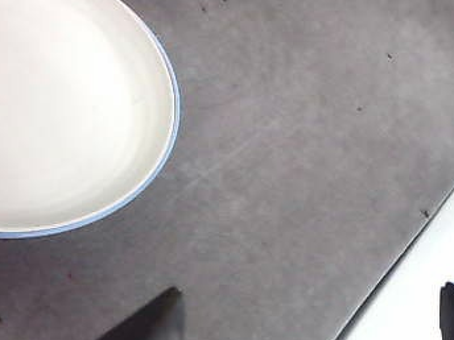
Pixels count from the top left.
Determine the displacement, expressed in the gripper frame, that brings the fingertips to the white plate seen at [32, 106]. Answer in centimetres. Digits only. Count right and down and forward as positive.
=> [-16.4, 2.3, 23.3]
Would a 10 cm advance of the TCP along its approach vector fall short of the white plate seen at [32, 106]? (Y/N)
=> Y
